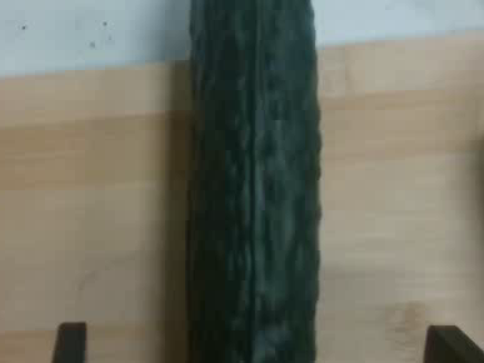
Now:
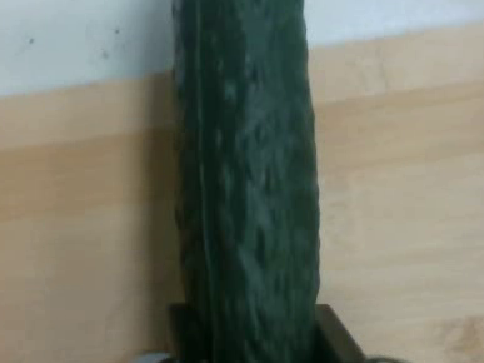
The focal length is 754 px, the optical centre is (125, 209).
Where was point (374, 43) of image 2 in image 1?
[341, 48]
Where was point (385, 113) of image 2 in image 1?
[347, 113]
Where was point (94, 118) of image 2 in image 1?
[78, 102]
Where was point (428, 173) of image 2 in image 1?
[382, 170]
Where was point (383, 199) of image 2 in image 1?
[339, 192]
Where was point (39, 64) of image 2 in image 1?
[30, 50]
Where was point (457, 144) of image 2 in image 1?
[410, 145]
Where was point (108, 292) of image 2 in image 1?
[80, 263]
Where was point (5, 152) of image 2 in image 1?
out of view
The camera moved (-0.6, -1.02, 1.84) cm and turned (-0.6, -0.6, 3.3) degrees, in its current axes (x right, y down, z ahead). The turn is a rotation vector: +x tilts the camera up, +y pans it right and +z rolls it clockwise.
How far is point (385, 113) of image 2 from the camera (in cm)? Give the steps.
Match in image 1: (347, 113)
Lens distortion: small
Corrected for the turn = (347, 113) rotated by (0.6, 0.6, -3.3) degrees = (350, 92)
Disparity in x = 350 − 385 = -35 px
Pixels from centre = 350 − 125 = 225 px
Depth = (focal length × move right − pixels from centre × move ahead) ÷ disparity = (754 × (-0.6) − 225 × 1.84) ÷ (-35) = (-452.4 − 414) ÷ (-35) = -866.4 ÷ (-35) = 24.8 cm
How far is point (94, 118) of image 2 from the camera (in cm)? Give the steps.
Match in image 1: (78, 102)
Lens distortion: small
Corrected for the turn = (78, 102) rotated by (0.6, 0.6, -3.3) degrees = (80, 97)
Disparity in y = 97 − 118 = -21 px
Pixels from centre = 97 − 209 = -112 px
Depth = (focal length × move down − pixels from centre × move ahead) ÷ disparity = (754 × (-1.02) − (-112) × 1.84) ÷ (-21) = (-769.08 − (-206.08)) ÷ (-21) = -563 ÷ (-21) = 26.8 cm
